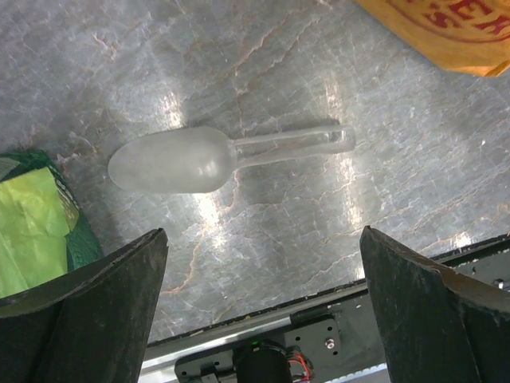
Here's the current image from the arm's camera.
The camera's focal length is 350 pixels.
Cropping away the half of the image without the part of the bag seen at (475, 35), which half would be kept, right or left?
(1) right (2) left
1

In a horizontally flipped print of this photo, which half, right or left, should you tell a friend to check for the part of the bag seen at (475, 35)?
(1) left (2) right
1

